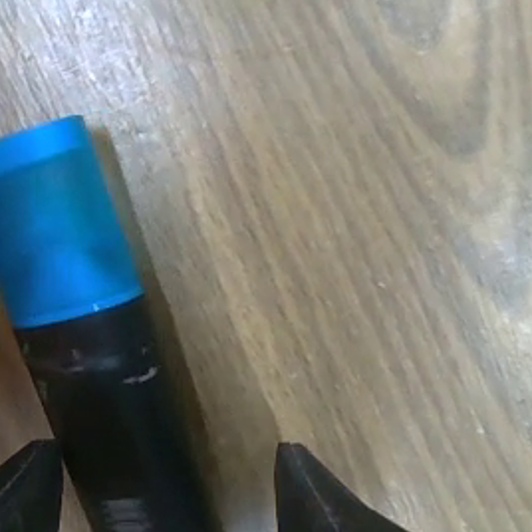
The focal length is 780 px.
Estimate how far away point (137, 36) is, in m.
0.139
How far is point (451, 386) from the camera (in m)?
0.152
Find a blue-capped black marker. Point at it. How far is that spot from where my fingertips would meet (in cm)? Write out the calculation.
Where the fingertips would meet: at (166, 459), depth: about 14.9 cm
Blue-capped black marker: at (56, 241), depth: about 13.1 cm
Forward = object depth - fingertip depth = 13.1 - 14.9 = -1.8 cm
Right of the fingertips: about -1.8 cm
Down from the fingertips: about -3.9 cm
Total distance = sqrt(forward^2 + right^2 + down^2) = sqrt((-1.8)^2 + (-1.8)^2 + (-3.9)^2) = 4.7 cm
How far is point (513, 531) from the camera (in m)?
0.159
